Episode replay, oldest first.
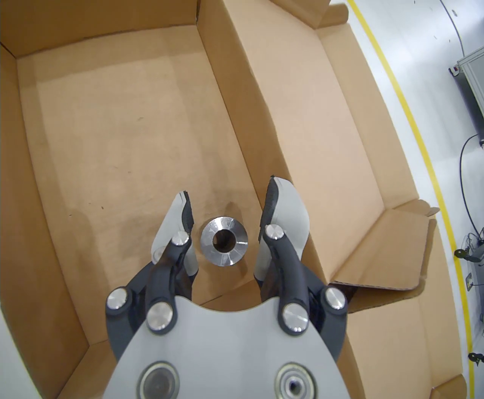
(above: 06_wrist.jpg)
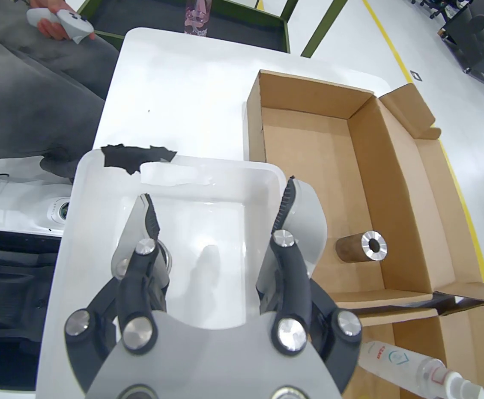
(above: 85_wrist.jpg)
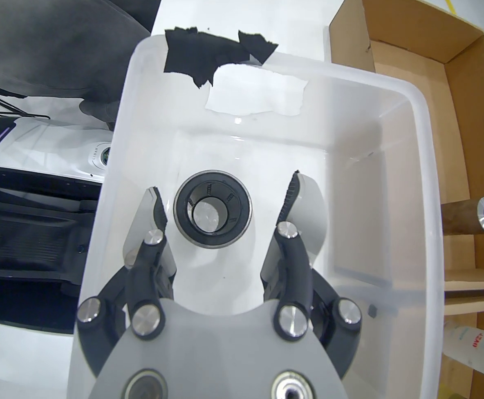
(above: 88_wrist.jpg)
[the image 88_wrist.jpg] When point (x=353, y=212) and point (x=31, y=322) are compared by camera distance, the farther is point (x=31, y=322).
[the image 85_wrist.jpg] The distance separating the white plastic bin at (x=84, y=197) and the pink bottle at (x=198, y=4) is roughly 26.8 inches.
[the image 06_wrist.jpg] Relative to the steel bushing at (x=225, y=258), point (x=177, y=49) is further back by 2.4 inches.
